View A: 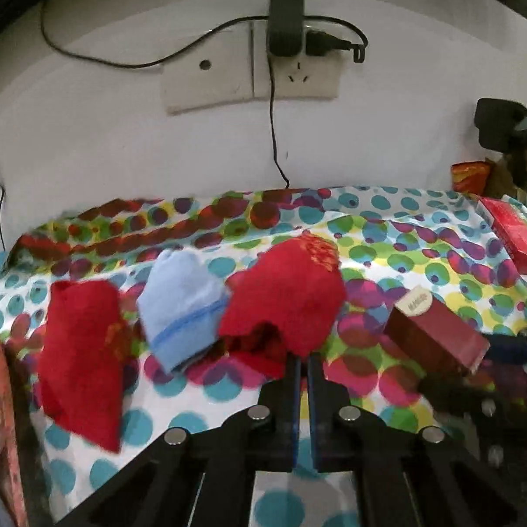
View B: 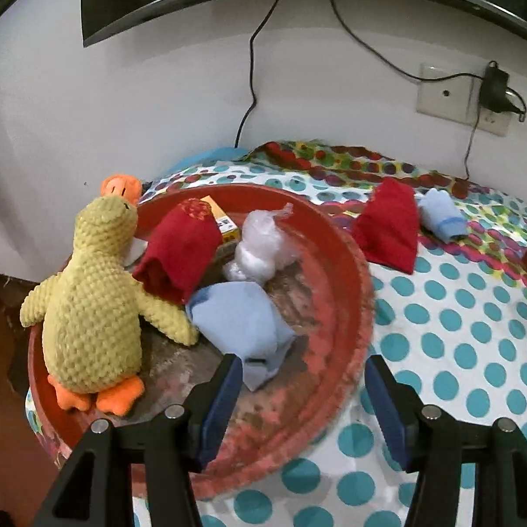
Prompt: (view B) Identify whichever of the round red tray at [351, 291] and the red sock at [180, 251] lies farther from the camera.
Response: round red tray

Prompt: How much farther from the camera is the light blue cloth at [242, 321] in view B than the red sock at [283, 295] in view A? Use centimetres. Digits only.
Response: 3.5

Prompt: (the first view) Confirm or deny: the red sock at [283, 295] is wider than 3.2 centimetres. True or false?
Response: true

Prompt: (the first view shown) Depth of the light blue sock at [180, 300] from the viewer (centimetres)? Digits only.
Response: 13.8

